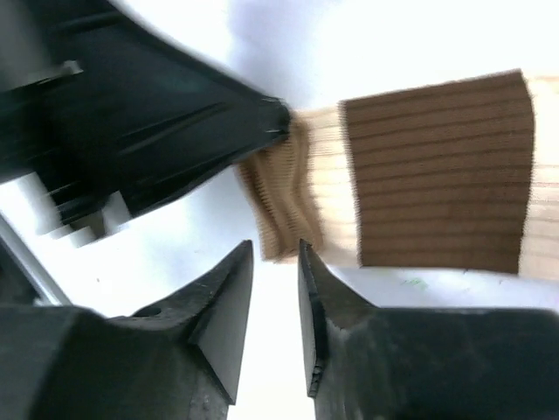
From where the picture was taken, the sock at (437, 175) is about 14 centimetres away.
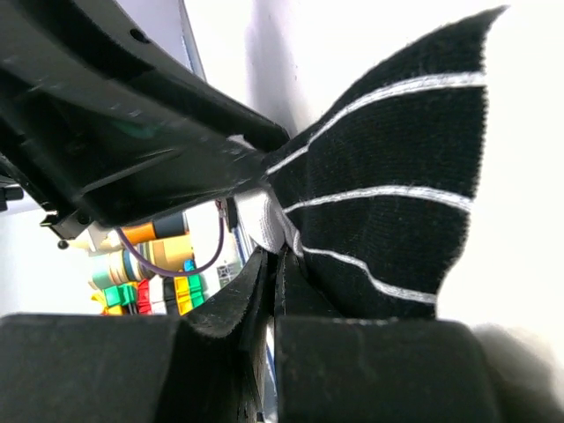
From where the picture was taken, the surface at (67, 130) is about 14 centimetres away.
